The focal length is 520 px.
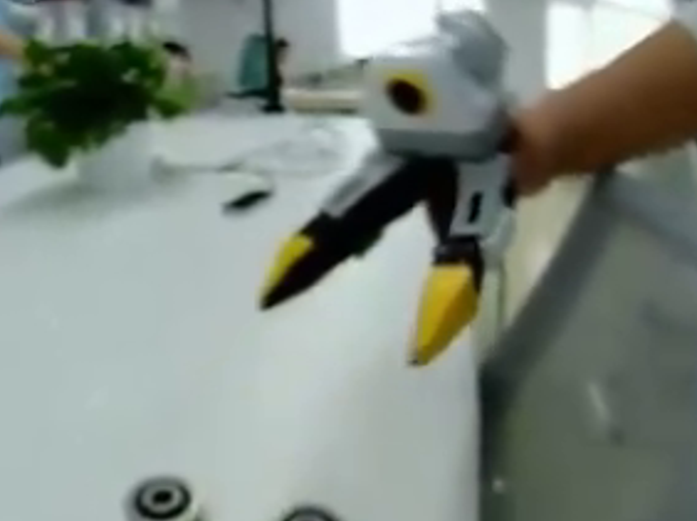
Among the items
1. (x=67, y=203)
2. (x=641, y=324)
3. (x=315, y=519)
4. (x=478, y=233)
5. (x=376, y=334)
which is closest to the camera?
(x=315, y=519)

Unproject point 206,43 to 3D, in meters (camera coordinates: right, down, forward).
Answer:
(-1.293, -2.250, 4.915)

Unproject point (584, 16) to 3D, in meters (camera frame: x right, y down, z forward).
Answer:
(2.523, -2.444, 4.512)

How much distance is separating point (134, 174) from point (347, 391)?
2.247ft

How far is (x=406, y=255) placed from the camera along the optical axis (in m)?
0.635

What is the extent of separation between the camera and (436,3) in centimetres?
477.0

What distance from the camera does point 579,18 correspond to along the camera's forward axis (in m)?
4.534

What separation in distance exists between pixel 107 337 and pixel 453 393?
29.4cm

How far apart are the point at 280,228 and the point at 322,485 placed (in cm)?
46.3

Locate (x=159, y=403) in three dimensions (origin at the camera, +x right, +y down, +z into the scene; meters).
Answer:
(-0.130, 0.100, 0.340)

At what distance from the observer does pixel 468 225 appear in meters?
0.272

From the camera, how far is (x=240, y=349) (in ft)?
1.362

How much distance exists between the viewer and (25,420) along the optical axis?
303 millimetres

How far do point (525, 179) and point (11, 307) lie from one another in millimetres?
492

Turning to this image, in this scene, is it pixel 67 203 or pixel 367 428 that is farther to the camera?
pixel 67 203

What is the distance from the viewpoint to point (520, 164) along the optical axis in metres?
0.334

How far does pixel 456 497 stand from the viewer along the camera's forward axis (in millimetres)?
285

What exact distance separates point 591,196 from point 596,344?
4.40 inches

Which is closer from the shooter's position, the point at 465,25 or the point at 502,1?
the point at 465,25

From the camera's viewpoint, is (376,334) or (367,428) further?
(376,334)

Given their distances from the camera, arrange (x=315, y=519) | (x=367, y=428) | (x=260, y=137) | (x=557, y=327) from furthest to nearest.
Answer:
(x=260, y=137) > (x=557, y=327) > (x=367, y=428) > (x=315, y=519)

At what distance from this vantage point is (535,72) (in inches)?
188.93
